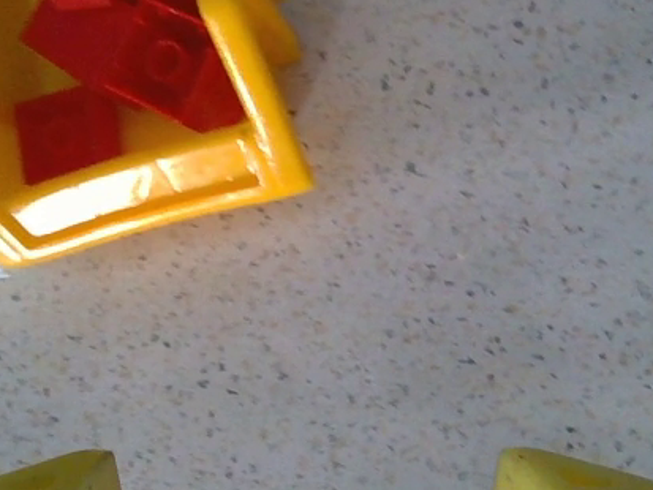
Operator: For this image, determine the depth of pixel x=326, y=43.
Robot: 8.9 in.
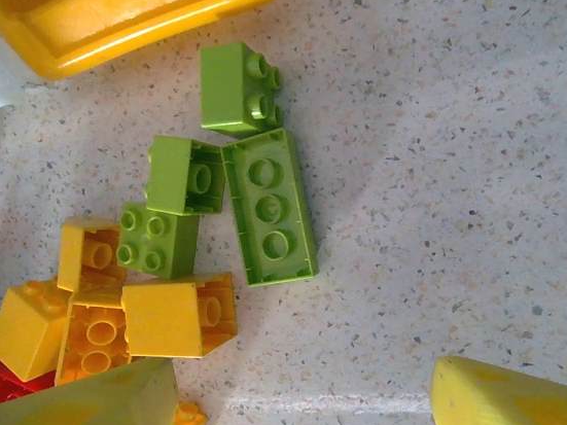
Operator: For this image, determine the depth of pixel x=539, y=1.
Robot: 5.8 in.
